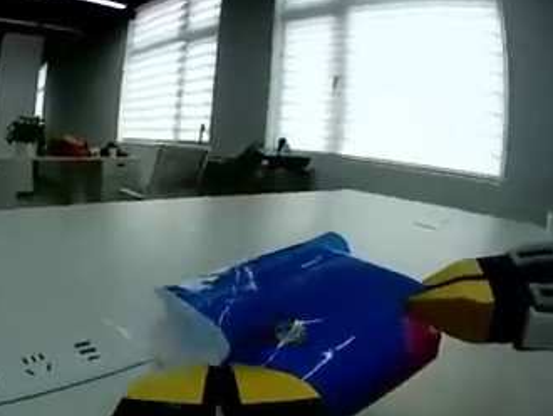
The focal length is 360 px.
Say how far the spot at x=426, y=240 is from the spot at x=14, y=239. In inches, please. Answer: About 31.6 in.
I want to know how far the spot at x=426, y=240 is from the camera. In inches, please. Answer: About 29.6 in.
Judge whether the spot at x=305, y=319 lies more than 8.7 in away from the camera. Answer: No.
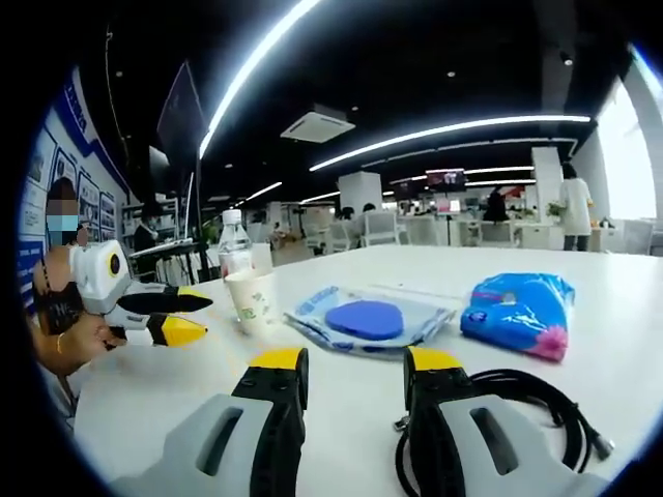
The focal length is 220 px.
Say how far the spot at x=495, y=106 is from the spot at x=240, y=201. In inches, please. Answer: About 231.5 in.
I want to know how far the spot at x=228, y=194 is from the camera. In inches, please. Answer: About 192.9 in.
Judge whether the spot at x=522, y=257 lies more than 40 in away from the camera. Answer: No.
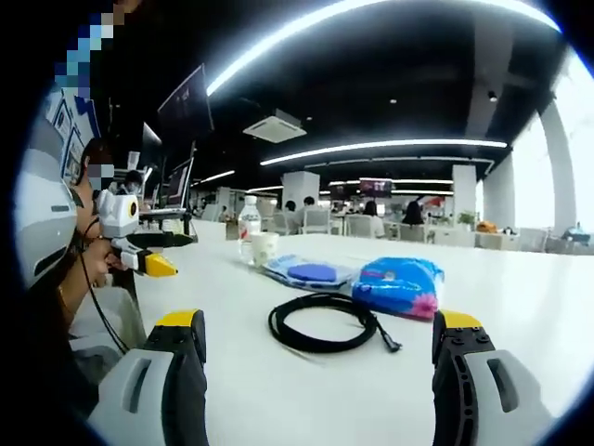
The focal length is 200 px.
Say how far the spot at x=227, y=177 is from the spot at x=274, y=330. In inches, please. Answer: About 217.7 in.
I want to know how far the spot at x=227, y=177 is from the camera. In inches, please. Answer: About 196.3 in.
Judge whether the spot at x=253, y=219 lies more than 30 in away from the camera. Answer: No.
